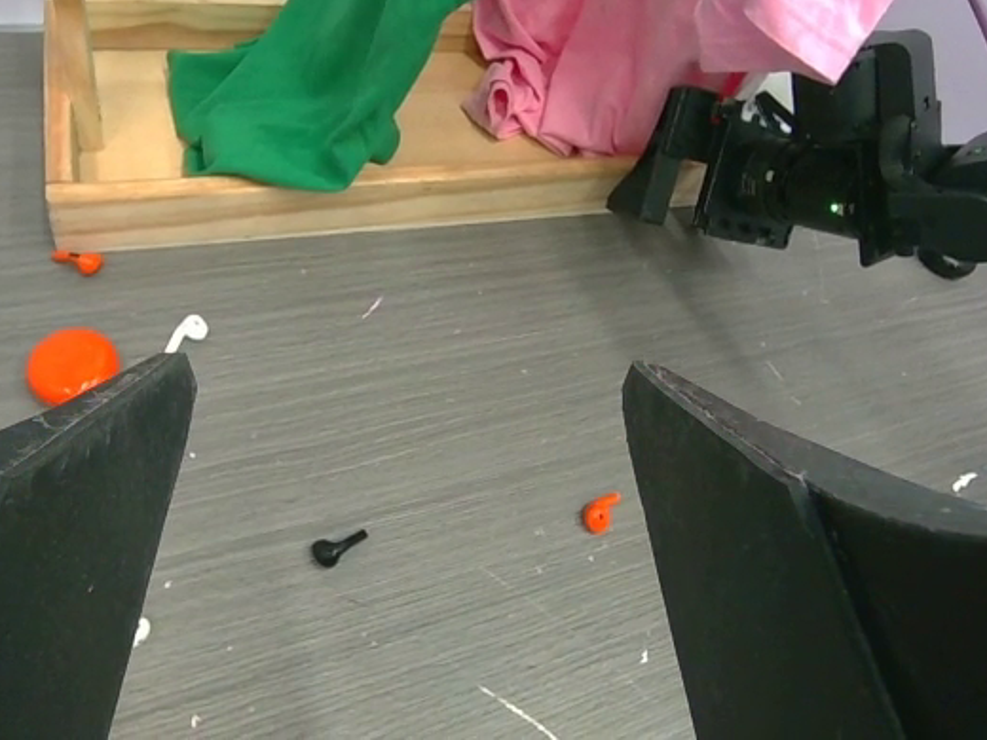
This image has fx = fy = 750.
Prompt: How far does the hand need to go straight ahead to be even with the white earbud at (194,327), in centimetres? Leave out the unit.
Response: 19.5

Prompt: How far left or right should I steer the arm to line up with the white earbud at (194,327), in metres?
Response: left: 0.138

